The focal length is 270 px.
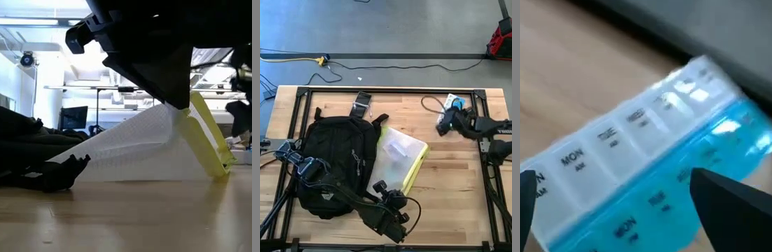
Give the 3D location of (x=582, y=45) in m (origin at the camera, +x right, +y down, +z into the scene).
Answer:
(-0.056, -0.071, 0.233)

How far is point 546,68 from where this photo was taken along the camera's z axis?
20.6 cm

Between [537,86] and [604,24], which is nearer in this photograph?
[537,86]

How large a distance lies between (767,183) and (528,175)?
0.21m

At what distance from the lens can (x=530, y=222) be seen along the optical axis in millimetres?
89

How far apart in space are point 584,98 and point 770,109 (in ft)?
0.59

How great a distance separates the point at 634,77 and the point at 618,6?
0.07m

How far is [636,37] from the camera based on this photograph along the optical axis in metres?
0.27

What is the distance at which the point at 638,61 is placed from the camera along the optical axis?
25.2 cm

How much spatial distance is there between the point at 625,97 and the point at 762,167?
0.435 feet

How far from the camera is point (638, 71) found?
0.25 metres

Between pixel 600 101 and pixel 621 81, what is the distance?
3.0 centimetres

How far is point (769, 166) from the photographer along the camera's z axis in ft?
0.85

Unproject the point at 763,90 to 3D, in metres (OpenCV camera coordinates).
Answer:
(0.105, -0.032, 0.274)

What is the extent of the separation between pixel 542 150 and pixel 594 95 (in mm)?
64

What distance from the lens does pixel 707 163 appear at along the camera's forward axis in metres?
0.18

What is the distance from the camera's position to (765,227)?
0.07 metres

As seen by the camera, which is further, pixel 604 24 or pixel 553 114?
pixel 604 24

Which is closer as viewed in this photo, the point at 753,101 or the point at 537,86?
the point at 537,86

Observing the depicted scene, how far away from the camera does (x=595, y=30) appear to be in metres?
0.25

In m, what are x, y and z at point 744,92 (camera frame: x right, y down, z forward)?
(0.089, -0.031, 0.276)
